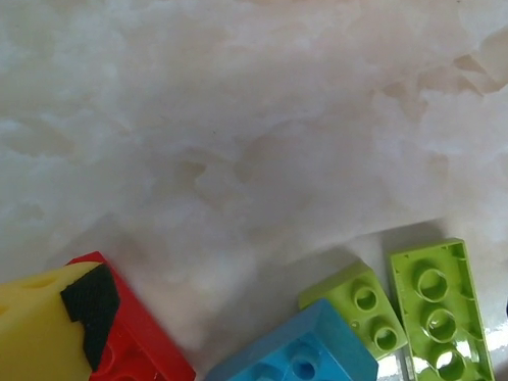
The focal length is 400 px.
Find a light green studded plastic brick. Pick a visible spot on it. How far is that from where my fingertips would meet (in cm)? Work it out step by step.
Where the fingertips would meet: pixel (310, 285), depth: about 9.4 cm
Light green studded plastic brick: pixel (356, 293), depth: about 14.8 cm
Forward = object depth - fingertip depth = 14.8 - 9.4 = 5.4 cm
Right of the fingertips: about 1.7 cm
Down from the fingertips: about 2.3 cm
Total distance = sqrt(forward^2 + right^2 + down^2) = sqrt(5.4^2 + 1.7^2 + 2.3^2) = 6.1 cm
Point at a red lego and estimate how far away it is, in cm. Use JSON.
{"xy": [141, 352], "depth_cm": 14.4}
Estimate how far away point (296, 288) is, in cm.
16.9
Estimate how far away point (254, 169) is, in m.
0.174
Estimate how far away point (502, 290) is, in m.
0.175
